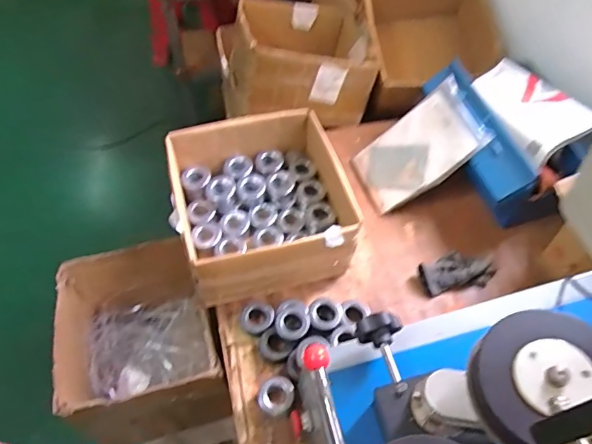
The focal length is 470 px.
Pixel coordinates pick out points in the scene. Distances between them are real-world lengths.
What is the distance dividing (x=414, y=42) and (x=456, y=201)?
61.8 cm

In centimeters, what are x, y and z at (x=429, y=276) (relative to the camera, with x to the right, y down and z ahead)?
(26.8, 11.0, 95.3)

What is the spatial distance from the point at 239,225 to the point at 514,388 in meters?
0.663

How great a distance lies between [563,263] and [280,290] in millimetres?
537

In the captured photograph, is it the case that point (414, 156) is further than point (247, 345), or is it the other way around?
point (414, 156)

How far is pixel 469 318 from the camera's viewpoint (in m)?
0.697

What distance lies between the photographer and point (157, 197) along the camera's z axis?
223.3 centimetres

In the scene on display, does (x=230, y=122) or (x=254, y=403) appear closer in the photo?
(x=254, y=403)

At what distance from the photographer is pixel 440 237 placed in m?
1.124

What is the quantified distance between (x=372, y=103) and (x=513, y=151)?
15.06 inches

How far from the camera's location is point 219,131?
3.286 feet

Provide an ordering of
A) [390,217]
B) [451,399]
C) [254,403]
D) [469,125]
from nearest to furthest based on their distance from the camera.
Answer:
1. [451,399]
2. [254,403]
3. [469,125]
4. [390,217]

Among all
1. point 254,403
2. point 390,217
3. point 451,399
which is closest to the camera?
point 451,399

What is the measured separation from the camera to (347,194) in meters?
0.993

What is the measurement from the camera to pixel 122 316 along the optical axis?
3.707 feet

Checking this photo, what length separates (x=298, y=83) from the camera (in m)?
1.129

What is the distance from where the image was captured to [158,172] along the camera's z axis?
7.122ft

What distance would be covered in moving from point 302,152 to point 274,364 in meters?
0.479

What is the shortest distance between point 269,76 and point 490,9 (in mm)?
689

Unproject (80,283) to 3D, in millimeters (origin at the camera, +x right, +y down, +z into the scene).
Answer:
(-467, 133, 1029)

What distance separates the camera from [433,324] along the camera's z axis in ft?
2.339

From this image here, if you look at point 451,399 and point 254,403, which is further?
point 254,403

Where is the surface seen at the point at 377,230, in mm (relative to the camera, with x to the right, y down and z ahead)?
(183, 20, 1061)
